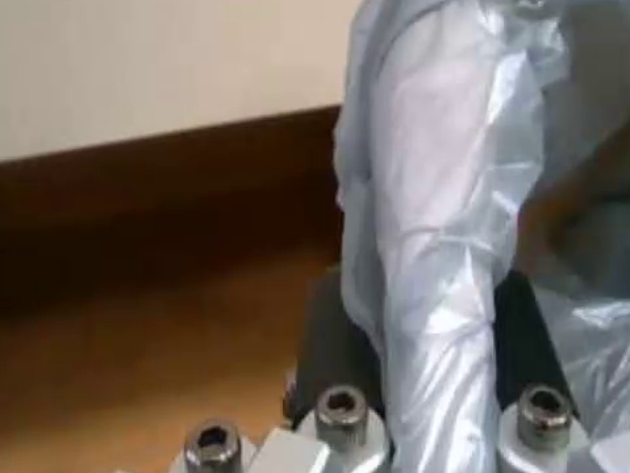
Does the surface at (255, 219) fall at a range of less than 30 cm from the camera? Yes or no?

No

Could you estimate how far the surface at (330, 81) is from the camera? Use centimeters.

32.4 cm

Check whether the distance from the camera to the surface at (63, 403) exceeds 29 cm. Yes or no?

Yes

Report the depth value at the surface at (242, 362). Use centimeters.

51.4 cm

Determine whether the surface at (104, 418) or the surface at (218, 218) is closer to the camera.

The surface at (104, 418)

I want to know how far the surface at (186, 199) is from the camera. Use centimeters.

66.5 cm

